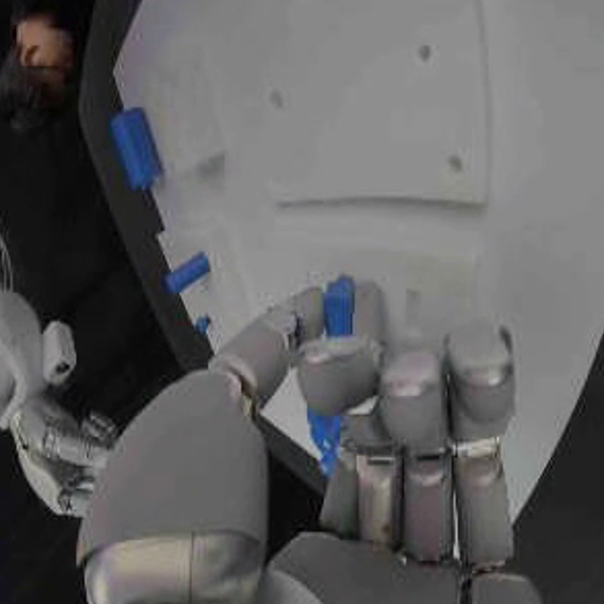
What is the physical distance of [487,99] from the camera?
0.073 meters

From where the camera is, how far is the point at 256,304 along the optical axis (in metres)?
0.232

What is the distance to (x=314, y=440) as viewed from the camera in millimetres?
222

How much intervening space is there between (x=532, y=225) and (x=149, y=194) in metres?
0.380

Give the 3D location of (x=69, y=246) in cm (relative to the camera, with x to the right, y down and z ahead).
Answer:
(-81.6, -20.0, 80.8)

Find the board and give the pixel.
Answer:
(431,66)

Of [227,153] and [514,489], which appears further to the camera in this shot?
[227,153]

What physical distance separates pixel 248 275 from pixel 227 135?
0.283ft

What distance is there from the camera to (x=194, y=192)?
0.751 ft

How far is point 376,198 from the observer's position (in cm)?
12.0

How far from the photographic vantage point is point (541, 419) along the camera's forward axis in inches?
3.72

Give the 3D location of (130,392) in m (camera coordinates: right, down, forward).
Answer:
(-0.849, 0.321, 1.211)

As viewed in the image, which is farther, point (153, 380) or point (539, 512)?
point (153, 380)

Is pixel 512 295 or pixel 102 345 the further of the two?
pixel 102 345

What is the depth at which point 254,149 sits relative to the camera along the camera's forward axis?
0.160 meters

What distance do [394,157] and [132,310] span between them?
1.293 m

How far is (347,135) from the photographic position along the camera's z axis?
0.359 feet

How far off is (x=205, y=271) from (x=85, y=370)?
1.124 meters
